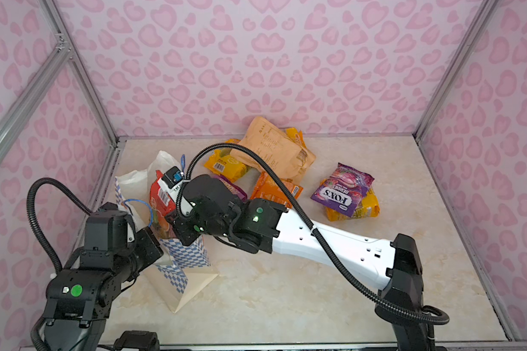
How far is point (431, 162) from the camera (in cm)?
120.7
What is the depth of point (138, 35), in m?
0.950
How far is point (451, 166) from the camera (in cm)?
109.8
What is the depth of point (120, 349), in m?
0.638
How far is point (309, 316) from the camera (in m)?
0.823
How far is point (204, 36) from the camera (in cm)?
96.3
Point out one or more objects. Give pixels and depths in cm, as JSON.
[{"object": "yellow orange snack behind pouch", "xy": [292, 130], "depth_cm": 119.8}, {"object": "aluminium frame strut", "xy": [43, 79], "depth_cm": 81.8}]
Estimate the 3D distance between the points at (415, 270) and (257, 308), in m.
0.454
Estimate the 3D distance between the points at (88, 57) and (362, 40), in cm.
84.9
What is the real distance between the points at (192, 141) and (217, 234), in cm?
70.0
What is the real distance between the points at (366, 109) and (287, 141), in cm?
34.2
